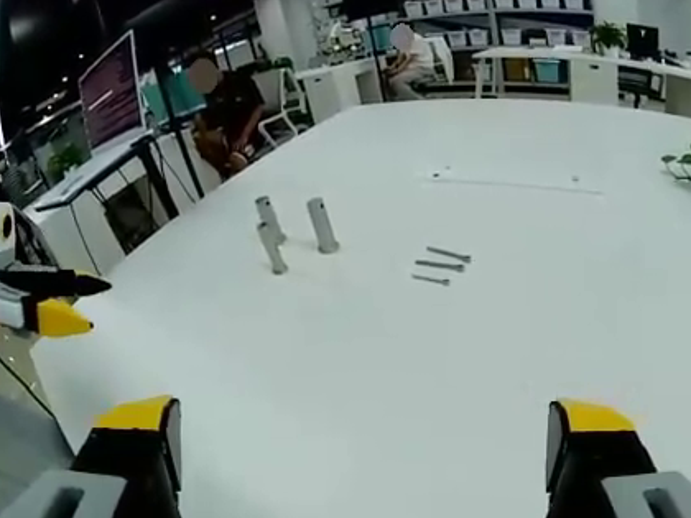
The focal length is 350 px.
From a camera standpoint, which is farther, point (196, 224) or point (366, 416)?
point (196, 224)

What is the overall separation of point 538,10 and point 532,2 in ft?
0.492

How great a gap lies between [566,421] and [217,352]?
29.6 centimetres

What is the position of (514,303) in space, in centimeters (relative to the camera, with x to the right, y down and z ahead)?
(14.7, 3.9, 28.0)

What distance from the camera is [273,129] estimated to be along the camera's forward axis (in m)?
2.309

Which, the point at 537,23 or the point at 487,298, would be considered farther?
the point at 537,23

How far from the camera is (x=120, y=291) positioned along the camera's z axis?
459mm

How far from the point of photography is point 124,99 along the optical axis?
605 mm

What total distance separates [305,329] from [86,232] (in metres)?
1.909

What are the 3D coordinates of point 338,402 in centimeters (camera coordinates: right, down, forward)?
(-0.5, 10.7, 24.5)

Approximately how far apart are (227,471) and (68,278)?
0.260 metres

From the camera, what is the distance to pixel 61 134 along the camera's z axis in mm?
3793

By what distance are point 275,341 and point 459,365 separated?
0.165 meters

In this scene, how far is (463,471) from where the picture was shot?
17.9 centimetres

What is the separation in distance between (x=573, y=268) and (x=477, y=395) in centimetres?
17.1

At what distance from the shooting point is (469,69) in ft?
14.269

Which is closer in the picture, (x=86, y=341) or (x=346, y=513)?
(x=346, y=513)

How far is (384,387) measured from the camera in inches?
9.74

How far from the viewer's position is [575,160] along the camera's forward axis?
475 millimetres

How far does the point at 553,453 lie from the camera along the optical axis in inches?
4.44

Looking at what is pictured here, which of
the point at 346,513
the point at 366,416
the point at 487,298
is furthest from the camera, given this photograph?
the point at 487,298

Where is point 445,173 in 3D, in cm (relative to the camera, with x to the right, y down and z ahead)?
(15.7, -13.4, 52.5)

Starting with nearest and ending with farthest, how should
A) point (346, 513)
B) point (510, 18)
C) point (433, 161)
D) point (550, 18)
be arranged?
point (346, 513), point (433, 161), point (550, 18), point (510, 18)
